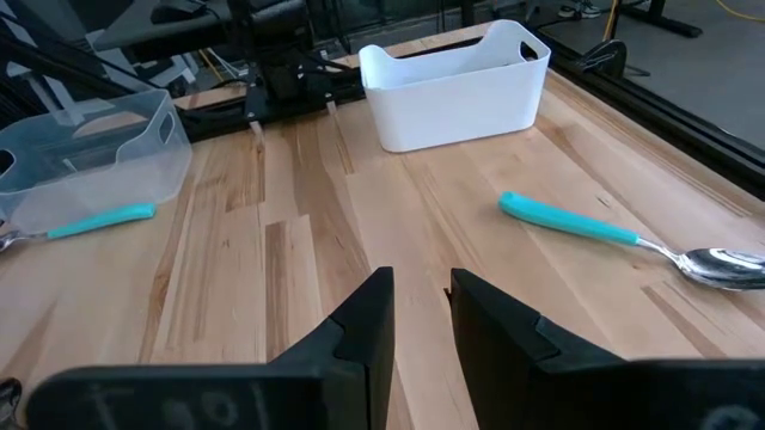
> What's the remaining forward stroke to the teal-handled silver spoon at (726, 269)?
0.132m
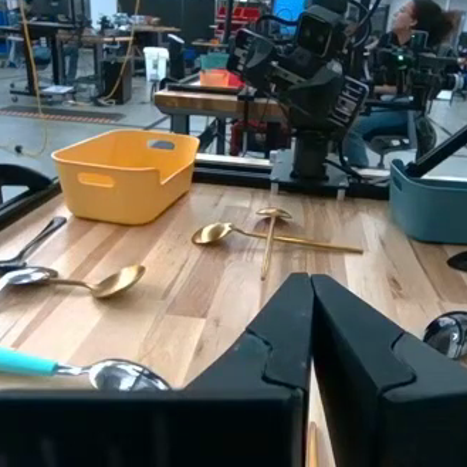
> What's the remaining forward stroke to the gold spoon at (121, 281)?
0.288m
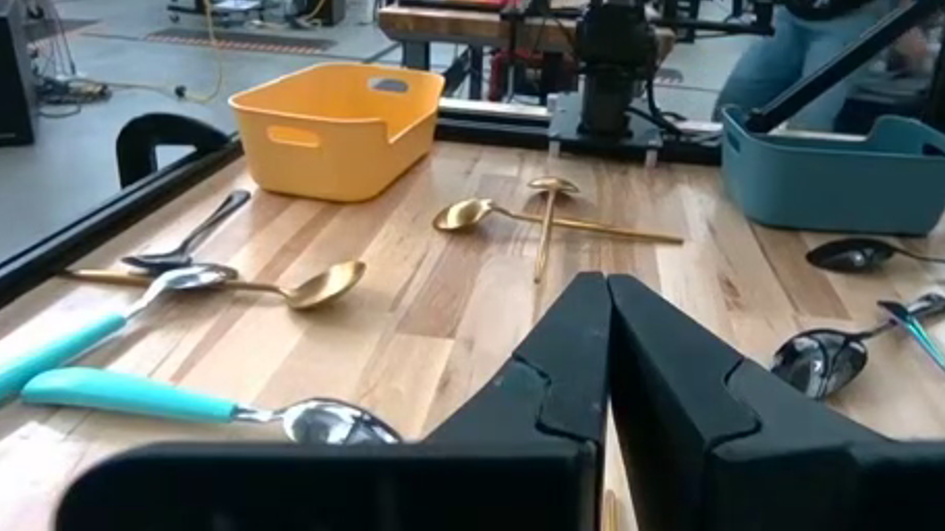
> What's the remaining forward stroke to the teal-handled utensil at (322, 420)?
0.174m
